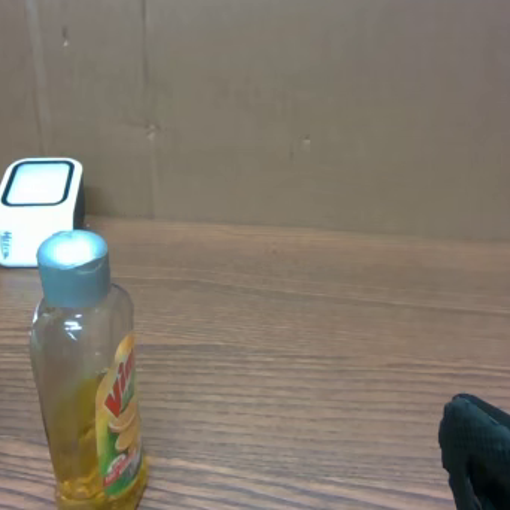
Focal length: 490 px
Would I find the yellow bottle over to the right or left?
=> left
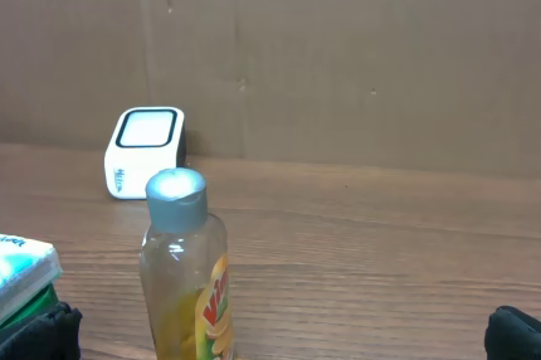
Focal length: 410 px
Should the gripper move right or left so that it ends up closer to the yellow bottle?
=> left
